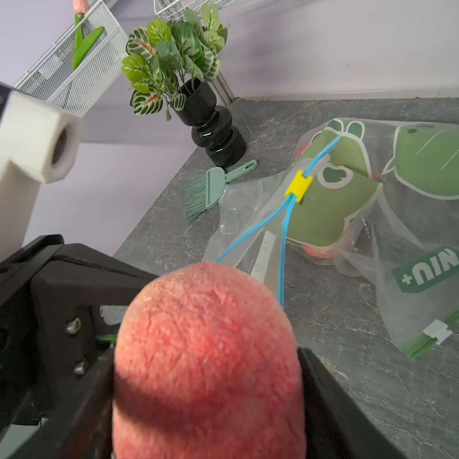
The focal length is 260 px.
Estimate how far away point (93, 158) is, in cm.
68.4
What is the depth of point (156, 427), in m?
0.071
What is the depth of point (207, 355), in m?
0.072
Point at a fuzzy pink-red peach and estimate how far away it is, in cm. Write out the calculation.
Location: (207, 346)
Opposite edges: (115, 360), (298, 360)
Size in pixels = 298 - 115 = 183 px
Real size ≈ 5.5 cm
Depth = focal length × real size / size in pixels = 260 × 5.5 / 183 = 7.8 cm
